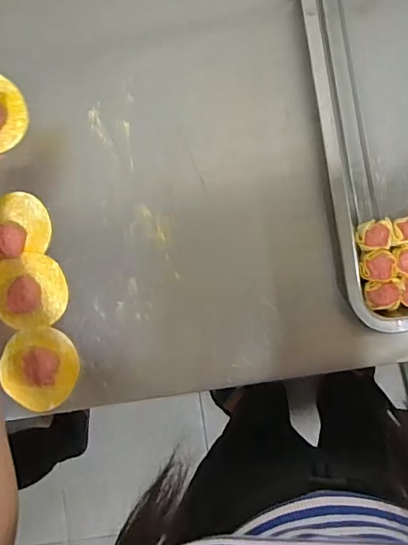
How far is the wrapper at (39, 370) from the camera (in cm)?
52.0
